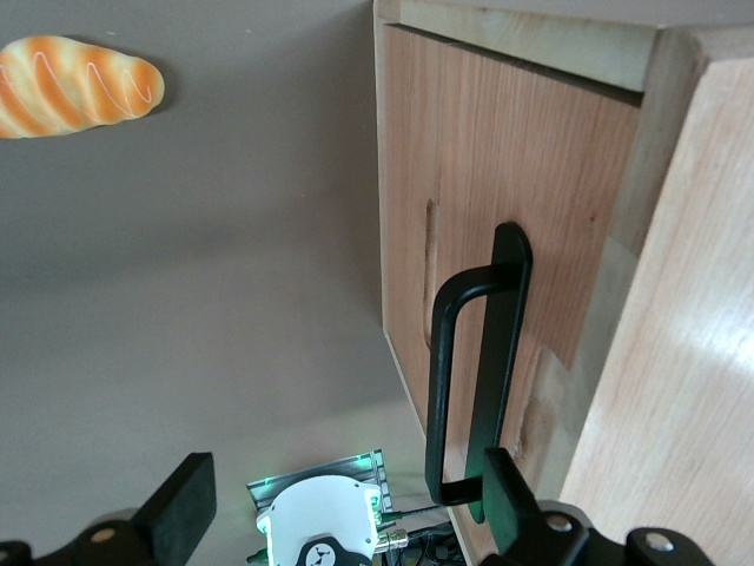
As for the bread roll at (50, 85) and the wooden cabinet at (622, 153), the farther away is the bread roll.
